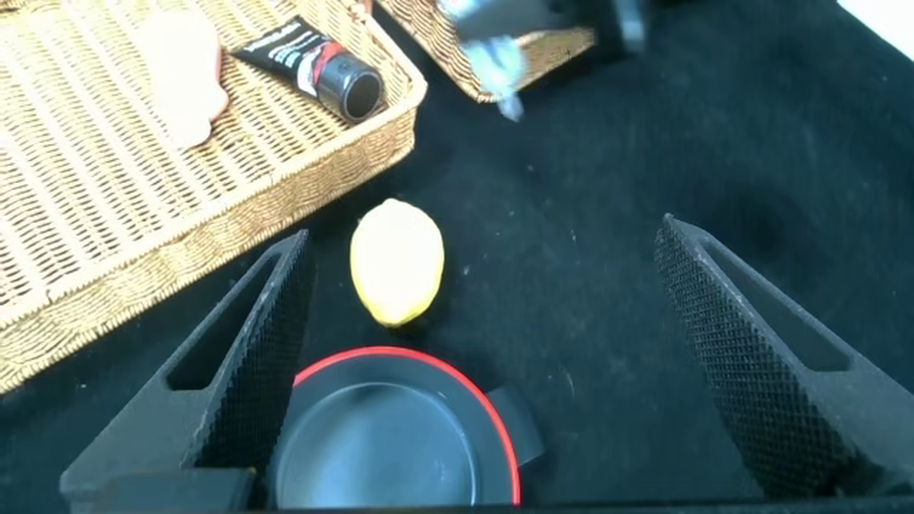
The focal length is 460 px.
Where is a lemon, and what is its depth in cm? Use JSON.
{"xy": [397, 263], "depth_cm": 29.9}
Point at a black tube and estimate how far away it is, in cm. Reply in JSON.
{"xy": [317, 64], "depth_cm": 35.6}
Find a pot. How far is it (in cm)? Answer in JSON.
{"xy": [386, 443], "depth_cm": 29.9}
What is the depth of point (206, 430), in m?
0.07
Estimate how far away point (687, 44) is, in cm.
52.0
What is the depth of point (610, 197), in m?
0.41
